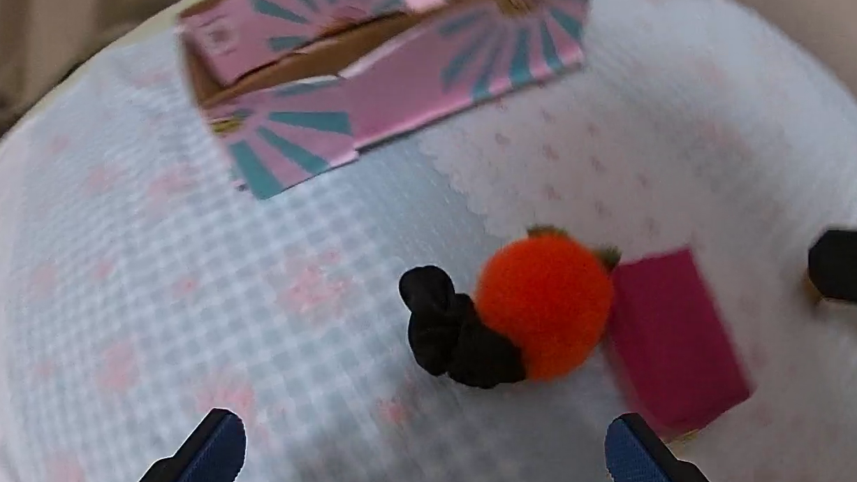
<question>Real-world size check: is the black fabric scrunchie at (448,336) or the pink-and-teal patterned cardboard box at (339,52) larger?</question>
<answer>pink-and-teal patterned cardboard box</answer>
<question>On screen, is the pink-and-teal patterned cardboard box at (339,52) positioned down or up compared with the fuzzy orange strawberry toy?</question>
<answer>up</answer>
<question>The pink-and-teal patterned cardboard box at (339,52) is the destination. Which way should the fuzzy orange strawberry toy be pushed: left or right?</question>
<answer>left</answer>
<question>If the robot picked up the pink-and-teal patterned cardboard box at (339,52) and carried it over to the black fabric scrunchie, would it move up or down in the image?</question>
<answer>down</answer>
